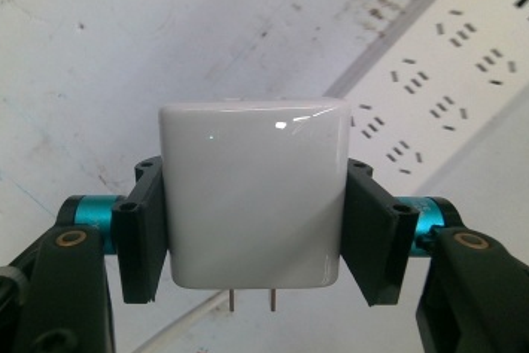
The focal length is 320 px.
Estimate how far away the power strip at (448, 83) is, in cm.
23.0
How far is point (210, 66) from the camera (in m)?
0.264
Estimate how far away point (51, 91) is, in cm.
27.5
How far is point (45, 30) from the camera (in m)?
0.269
